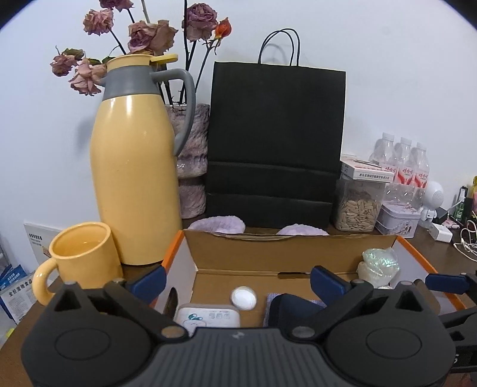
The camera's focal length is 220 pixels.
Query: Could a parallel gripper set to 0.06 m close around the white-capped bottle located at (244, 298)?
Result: yes
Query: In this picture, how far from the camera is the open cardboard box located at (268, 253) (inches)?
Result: Around 11.6 in.
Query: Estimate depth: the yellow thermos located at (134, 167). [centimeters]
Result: The yellow thermos located at (134, 167) sits about 26.3 cm away.
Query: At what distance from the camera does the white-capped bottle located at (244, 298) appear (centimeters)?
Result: Estimated at 25.0 cm.
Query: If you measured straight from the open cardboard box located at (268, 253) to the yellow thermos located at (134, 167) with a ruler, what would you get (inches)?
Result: Roughly 8.4 in in a straight line.
